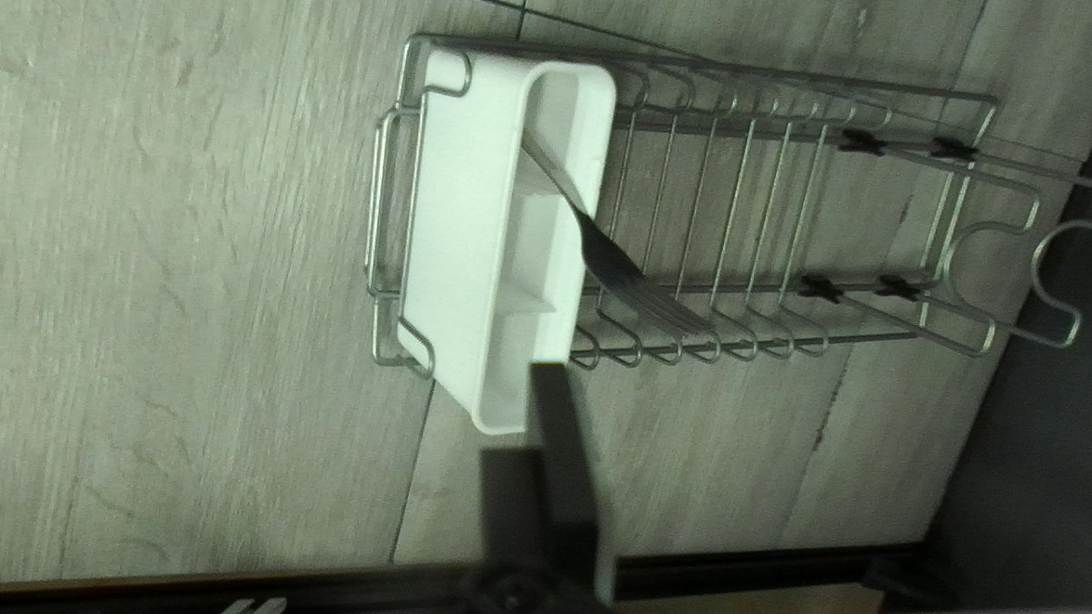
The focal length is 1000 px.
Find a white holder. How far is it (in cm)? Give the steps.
Position in the image: (481, 243)
Edges: (476, 426), (523, 60)
Apparent size = sqrt((523 - 476)^2 + (426 - 60)^2) = 369 px
Physical size: about 14.9 cm
Depth = focal length * physical size / apparent size = 1000 * 14.9 / 369 = 40.4 cm
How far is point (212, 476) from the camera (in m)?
0.503
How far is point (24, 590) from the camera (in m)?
0.484
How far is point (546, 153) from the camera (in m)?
0.418
